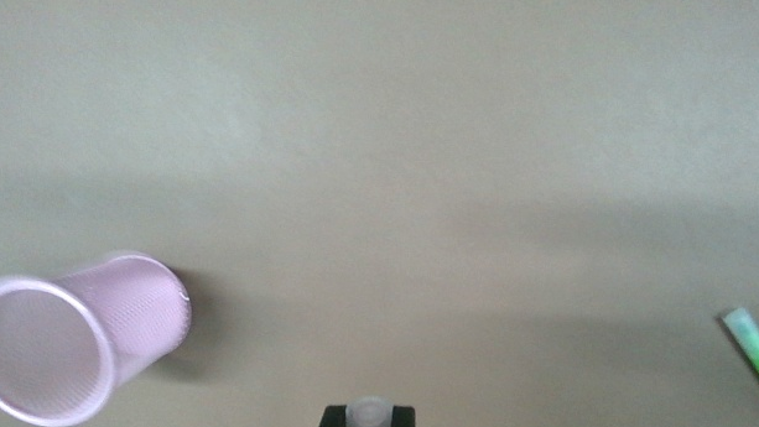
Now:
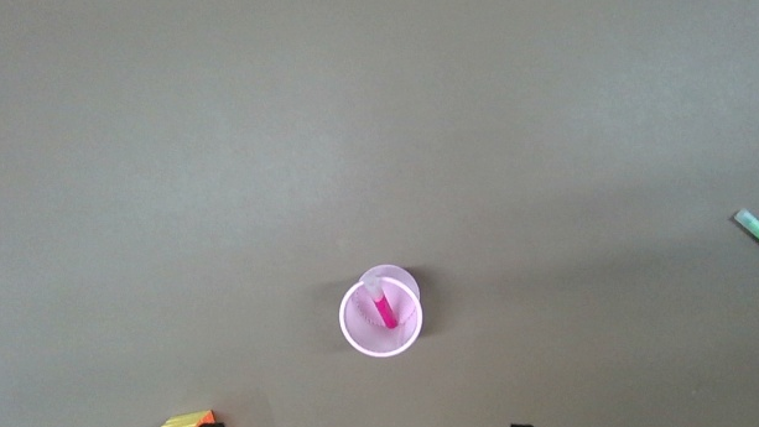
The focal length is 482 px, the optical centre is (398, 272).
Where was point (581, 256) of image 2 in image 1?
[461, 319]
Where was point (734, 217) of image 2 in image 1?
[724, 318]
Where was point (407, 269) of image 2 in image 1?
[175, 270]
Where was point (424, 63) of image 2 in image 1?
out of view
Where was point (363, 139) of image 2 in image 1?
[130, 27]
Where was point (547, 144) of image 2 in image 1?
[445, 115]
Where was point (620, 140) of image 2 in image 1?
[571, 140]
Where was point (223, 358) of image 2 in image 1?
out of view
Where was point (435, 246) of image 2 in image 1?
[225, 244]
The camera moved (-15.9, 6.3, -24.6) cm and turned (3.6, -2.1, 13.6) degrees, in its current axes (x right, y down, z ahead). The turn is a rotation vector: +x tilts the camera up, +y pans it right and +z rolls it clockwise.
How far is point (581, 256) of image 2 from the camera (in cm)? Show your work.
In image 1: (461, 319)
Lens distortion: small
With the camera's turn undone = (461, 319) rotated by (-3.6, 2.1, -13.6) degrees = (492, 331)
Shift in x = 492 - 581 = -89 px
Pixels from centre = 492 - 398 = 94 px
Depth = (focal length × move right - pixels from centre × move ahead) / shift = (482 × (-15.9) - 94 × (-24.6)) / (-89) = (-7663.8 - (-2312.4)) / (-89) = -5351.4 / (-89) = 60.1 cm
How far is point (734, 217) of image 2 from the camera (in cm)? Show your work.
In image 1: (724, 318)
Lens distortion: small
With the camera's turn undone = (724, 318) rotated by (-3.6, 2.1, -13.6) degrees = (757, 267)
Shift in y = 267 - 217 = 50 px
Pixels from centre = 267 - 272 = -5 px
Depth = (focal length × move down - pixels from centre × move ahead) / shift = (482 × 6.3 - (-5) × (-24.6)) / 50 = (3036.6 - 123) / 50 = 2913.6 / 50 = 58.3 cm
